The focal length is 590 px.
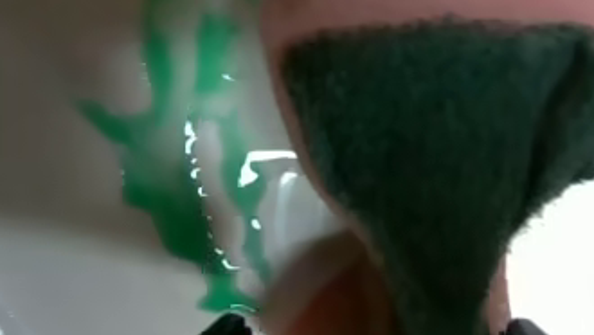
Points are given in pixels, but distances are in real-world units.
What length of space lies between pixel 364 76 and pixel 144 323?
0.07 metres

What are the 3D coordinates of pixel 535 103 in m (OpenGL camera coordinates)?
(0.033, 0.009, -0.076)

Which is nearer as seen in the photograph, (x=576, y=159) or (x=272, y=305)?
(x=576, y=159)

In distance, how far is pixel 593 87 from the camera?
7.8cm

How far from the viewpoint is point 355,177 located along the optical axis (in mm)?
77

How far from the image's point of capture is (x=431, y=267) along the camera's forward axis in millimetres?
79

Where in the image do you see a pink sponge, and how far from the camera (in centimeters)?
[449,137], 7.5 centimeters

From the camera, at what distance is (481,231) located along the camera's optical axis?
78mm

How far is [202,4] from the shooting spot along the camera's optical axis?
8.2 centimetres

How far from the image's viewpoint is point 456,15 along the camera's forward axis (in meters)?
0.08

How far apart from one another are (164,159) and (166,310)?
3.2cm

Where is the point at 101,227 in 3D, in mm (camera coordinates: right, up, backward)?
(-32, -10, -102)

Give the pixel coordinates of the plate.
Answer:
[13,27]

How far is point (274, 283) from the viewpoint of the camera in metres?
0.11

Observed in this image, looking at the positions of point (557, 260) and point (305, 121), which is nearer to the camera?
point (305, 121)

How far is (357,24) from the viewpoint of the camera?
0.250 feet

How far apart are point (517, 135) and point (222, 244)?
2.19 inches

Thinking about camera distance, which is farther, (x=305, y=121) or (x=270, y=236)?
(x=270, y=236)
